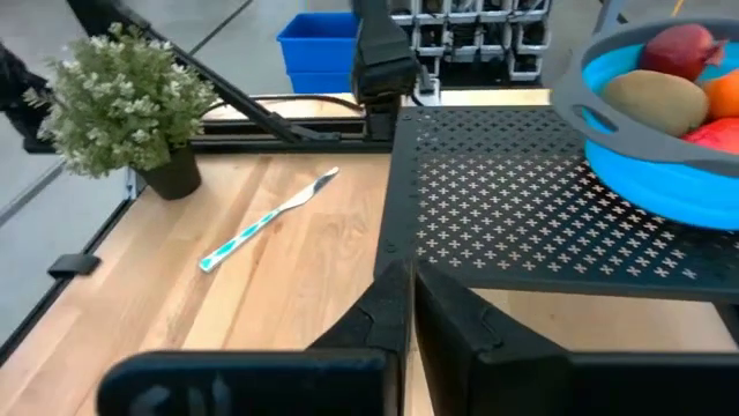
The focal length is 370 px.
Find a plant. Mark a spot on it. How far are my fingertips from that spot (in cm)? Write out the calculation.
Where the fingertips would meet: at (407, 272), depth ≈ 10.9 cm
Plant: at (129, 99), depth ≈ 41.0 cm
Forward = object depth - fingertip depth = 41.0 - 10.9 = 30.1 cm
Right of the fingertips ≈ -27.9 cm
Down from the fingertips ≈ -14.0 cm
Distance = √(forward² + right² + down²) = √(30.1² + (-27.9)² + (-14.0)²) = 43.4 cm
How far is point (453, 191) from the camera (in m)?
0.302
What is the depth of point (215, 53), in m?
2.856
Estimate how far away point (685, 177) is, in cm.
21.3
